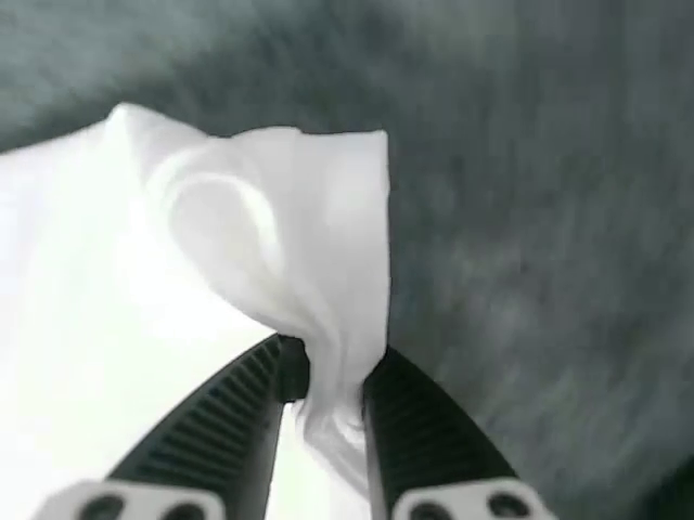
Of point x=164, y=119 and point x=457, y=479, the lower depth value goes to point x=457, y=479.
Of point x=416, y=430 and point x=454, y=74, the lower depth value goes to point x=416, y=430.
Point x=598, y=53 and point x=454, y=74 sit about 36 mm from each other.
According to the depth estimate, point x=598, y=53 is 124 mm from the camera.
